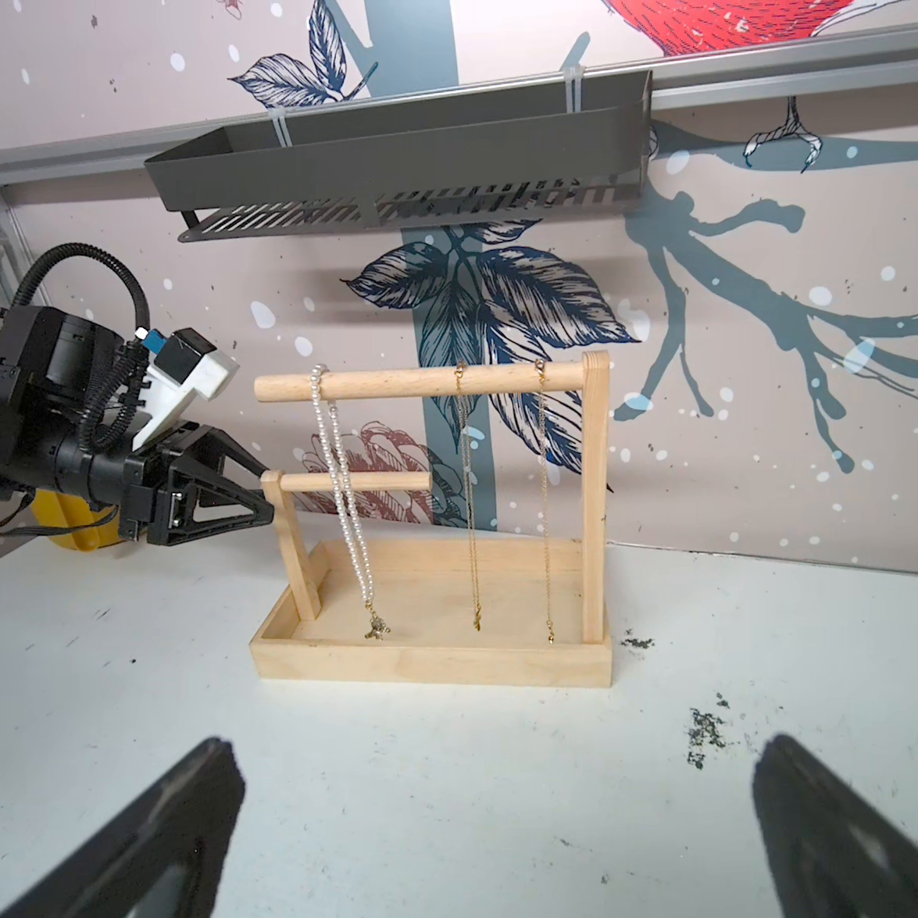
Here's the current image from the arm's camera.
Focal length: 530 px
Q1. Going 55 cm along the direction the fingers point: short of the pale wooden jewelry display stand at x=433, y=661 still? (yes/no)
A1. No.

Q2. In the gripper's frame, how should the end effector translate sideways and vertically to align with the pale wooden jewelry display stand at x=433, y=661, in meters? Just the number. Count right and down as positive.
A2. (-0.055, 0.241)

